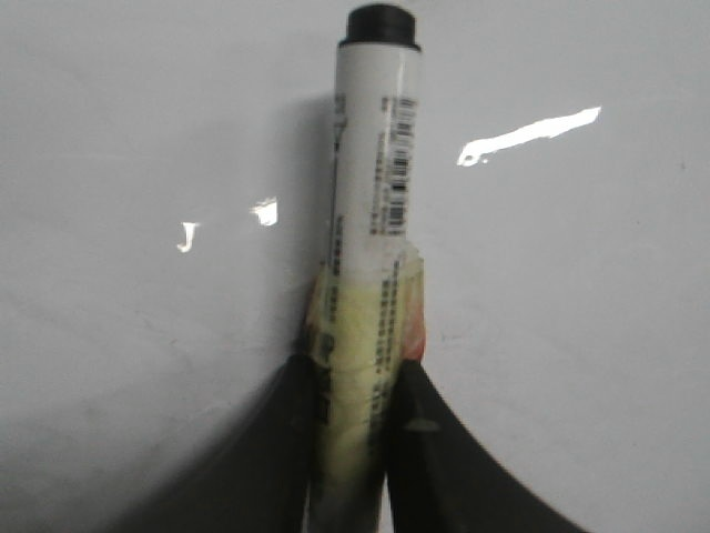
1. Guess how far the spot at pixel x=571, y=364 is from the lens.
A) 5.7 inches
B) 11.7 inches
A
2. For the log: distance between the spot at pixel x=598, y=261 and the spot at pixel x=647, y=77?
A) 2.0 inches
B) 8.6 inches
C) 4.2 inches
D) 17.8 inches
A
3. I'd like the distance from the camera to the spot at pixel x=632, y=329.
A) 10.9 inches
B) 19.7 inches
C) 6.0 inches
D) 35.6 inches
C
